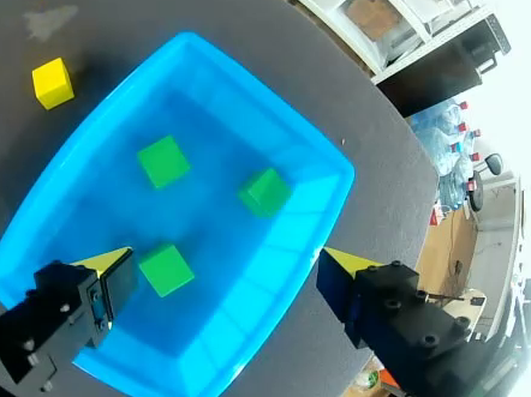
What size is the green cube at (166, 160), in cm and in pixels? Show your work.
Actual size ≈ 2.9 cm
Edges: (145, 172), (181, 152)
Size in the image = √((181 − 145)² + (172 − 152)²) = 41 px
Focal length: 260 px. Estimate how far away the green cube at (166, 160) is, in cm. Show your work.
Depth = focal length × actual size ÷ size in the image = 260 × 2.9 ÷ 41 = 18.4 cm
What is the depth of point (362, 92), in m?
0.302
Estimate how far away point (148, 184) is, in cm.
19.5
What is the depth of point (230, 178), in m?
0.217
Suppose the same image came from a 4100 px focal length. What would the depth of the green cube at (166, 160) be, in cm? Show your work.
Depth = focal length × actual size ÷ size in the image = 4100 × 2.9 ÷ 41 = 290.0 cm
